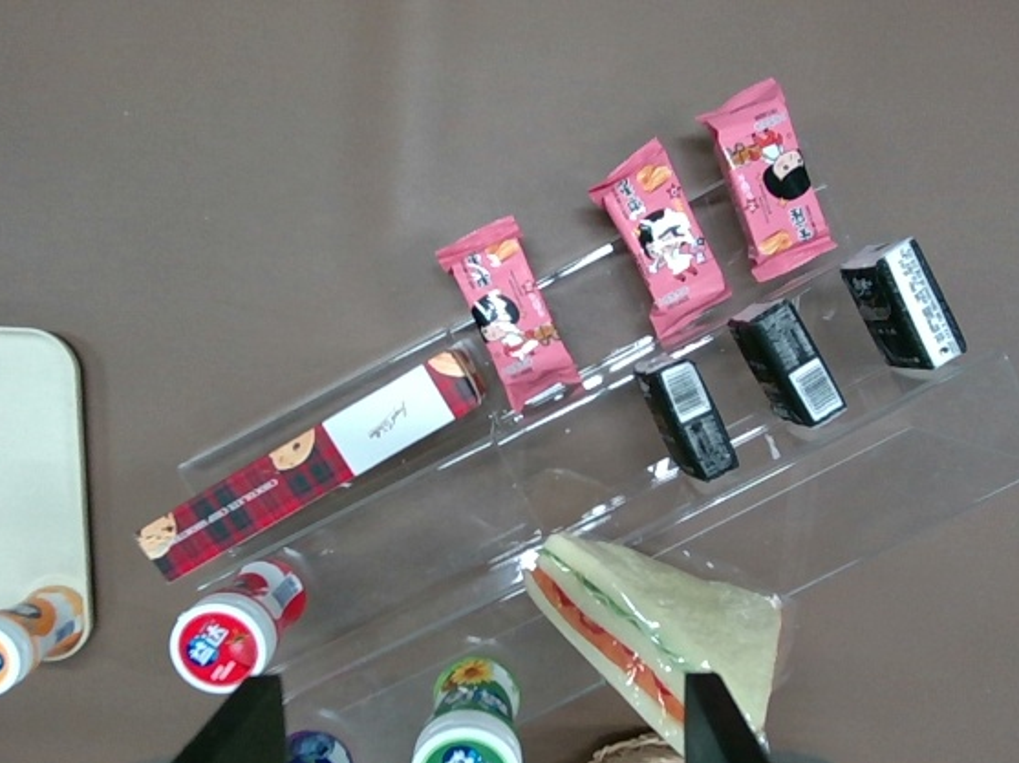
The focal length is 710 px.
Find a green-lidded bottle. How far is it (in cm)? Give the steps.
Position in the image: (469, 747)
Edge pixels: (416, 742), (520, 742)
Apparent size = 520 - 416 = 104 px
Actual size ≈ 5.1 cm
Depth = focal length · actual size / apparent size = 710 · 5.1 / 104 = 34.8 cm
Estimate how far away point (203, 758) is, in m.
0.107
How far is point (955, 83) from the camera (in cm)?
51.6
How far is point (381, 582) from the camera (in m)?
0.558
